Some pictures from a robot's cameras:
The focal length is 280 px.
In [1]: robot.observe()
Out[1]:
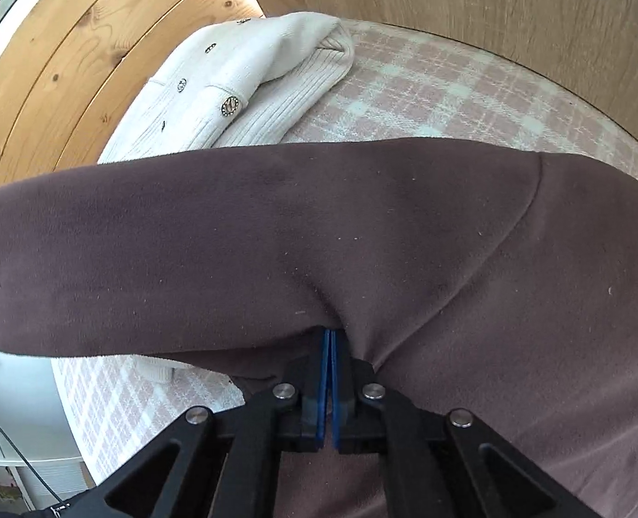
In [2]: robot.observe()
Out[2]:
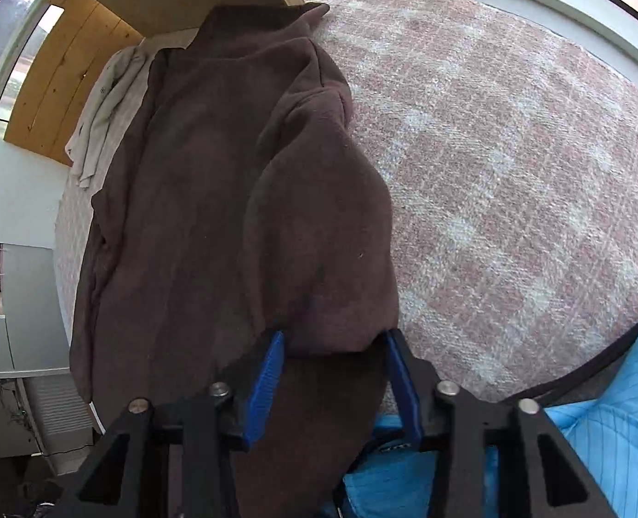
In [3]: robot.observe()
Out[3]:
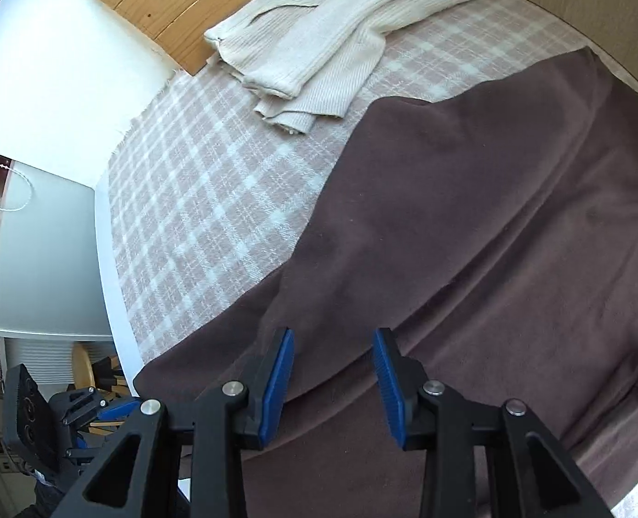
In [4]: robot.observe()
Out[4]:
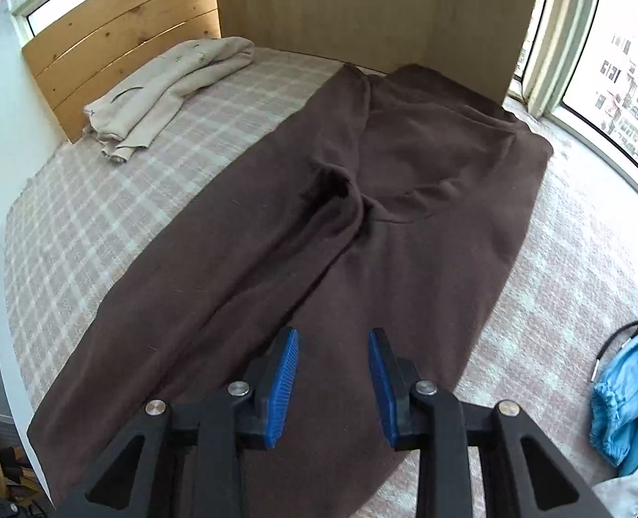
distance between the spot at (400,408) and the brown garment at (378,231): 120 millimetres
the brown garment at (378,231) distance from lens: 170 millimetres
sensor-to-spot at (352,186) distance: 181 millimetres
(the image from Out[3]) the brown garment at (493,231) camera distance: 137 millimetres
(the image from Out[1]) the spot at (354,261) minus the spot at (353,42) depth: -58 millimetres
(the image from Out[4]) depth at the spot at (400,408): 66 millimetres
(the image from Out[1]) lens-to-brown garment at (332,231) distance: 116 millimetres
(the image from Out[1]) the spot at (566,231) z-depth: 93 millimetres
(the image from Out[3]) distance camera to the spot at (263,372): 85 millimetres
